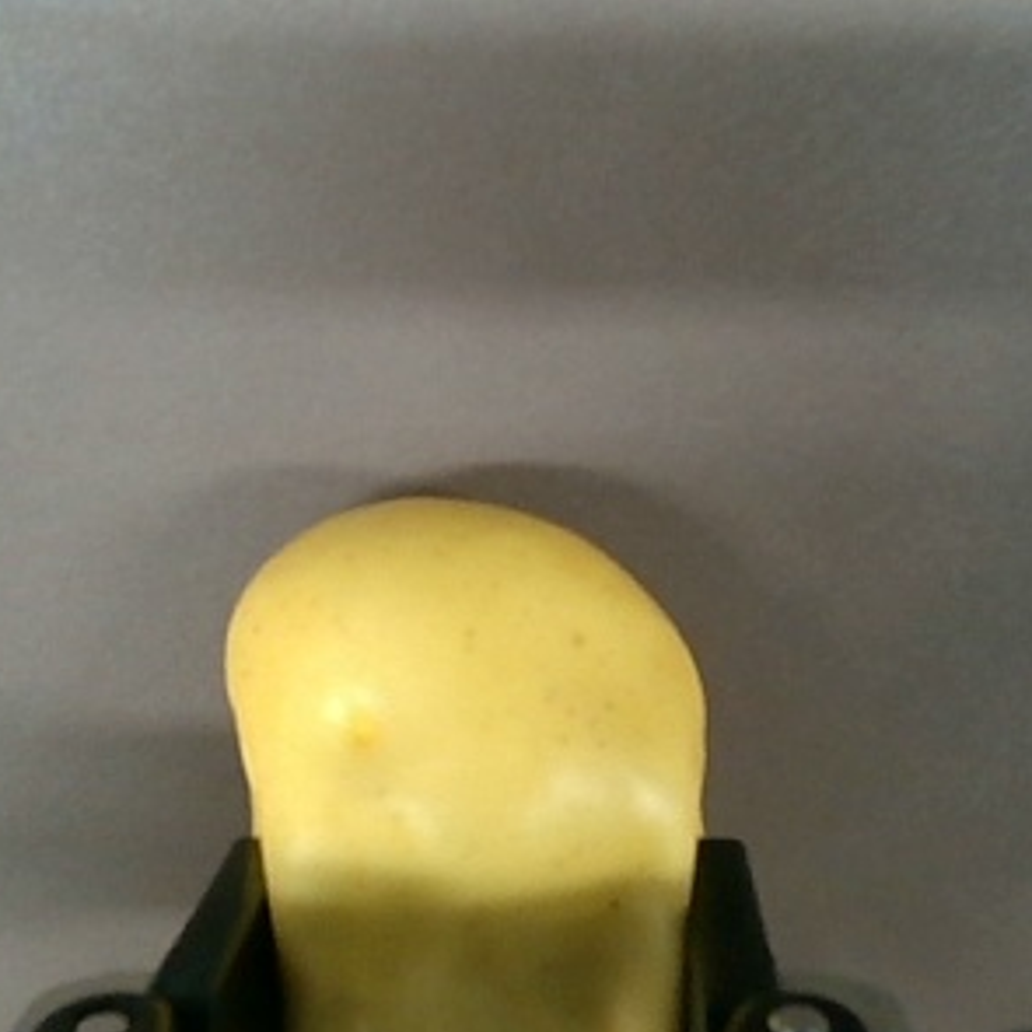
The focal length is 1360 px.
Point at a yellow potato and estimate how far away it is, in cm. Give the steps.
Location: (463, 729)
Edges: (272, 907), (694, 868)
Size in pixels = sqrt((694 - 272)^2 + (907 - 868)^2) = 424 px
True size ≈ 4.4 cm
Depth = focal length * true size / size in pixels = 1360 * 4.4 / 424 = 14.1 cm
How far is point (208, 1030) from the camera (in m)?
0.124
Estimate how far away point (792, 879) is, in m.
0.166
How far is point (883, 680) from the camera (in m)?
0.158
